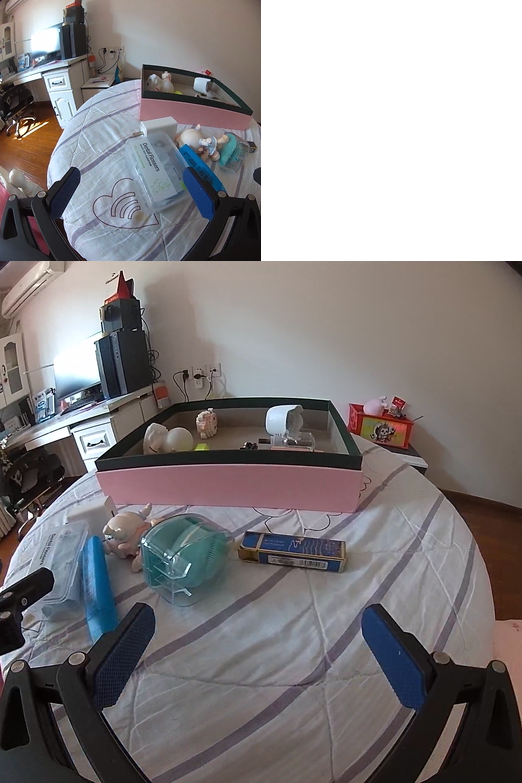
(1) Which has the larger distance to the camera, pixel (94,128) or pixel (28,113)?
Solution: Pixel (28,113)
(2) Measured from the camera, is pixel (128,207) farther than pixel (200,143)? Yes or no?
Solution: No
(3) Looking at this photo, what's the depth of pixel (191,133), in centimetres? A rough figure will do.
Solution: Approximately 16 cm
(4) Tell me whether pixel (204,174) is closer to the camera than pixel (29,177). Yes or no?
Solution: Yes
